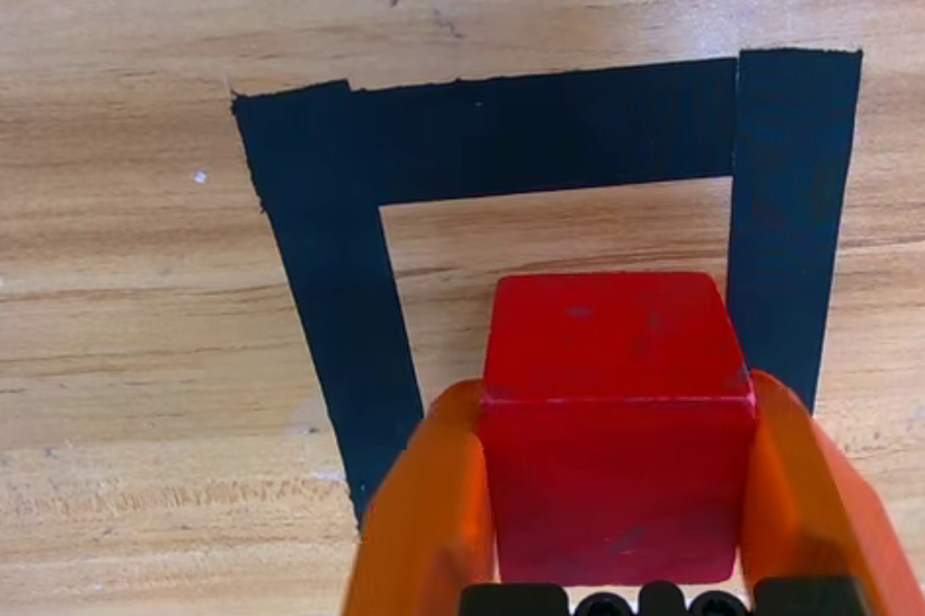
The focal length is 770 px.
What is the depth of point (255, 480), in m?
0.170
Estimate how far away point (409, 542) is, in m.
0.096
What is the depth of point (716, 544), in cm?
12.3
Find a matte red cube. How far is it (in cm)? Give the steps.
Pixel: (616, 413)
Opposite edges: (480, 428), (753, 428)
Size in pixels = 753 - 480 = 273 px
Real size ≈ 3.9 cm
Distance = focal length × real size / size in pixels = 770 × 3.9 / 273 = 11.0 cm
